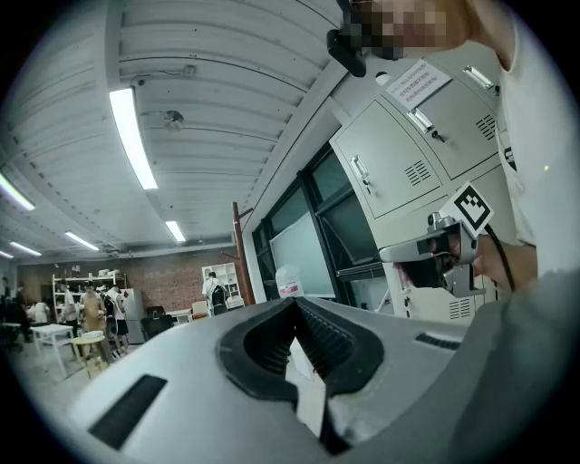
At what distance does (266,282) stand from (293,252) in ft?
5.39

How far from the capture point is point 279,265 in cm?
295.5

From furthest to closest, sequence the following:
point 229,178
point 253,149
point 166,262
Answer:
point 166,262 → point 229,178 → point 253,149

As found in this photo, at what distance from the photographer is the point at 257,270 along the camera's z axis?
3789mm

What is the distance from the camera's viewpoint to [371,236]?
4.258 ft

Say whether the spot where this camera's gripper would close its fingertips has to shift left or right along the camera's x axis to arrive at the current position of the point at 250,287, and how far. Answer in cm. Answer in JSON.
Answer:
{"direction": "left", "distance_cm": 20.3}

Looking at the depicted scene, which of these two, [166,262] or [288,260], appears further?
[166,262]

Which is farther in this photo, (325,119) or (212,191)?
(212,191)

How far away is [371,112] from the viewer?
0.42 meters

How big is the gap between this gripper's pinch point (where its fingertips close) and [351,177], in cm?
60.1

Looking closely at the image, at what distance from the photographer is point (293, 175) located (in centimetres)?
206.1

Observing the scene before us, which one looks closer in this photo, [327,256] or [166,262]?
[327,256]

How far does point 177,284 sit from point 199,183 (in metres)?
3.49

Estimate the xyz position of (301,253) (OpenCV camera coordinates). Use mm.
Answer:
(160, 384, 2269)

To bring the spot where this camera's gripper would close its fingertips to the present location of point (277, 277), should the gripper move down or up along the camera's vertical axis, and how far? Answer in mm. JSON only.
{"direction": "down", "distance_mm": 488}

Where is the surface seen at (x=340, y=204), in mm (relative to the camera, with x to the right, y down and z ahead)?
(570, -308, 1547)

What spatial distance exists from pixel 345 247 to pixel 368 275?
1.428 ft

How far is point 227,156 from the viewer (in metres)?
1.68

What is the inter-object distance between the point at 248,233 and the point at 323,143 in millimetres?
3264

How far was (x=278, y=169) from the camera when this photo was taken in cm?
194.5

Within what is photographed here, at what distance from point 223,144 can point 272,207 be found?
1.64 m

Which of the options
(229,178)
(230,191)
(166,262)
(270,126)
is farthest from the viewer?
(166,262)

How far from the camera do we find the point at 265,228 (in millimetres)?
3245

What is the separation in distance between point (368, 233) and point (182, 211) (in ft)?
11.12

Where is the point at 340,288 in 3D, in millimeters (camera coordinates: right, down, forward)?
(591, 712, 1548)

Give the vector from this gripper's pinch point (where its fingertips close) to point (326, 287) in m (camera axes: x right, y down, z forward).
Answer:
(0.492, 0.770, 1.738)

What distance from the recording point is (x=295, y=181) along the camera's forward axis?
2.17m
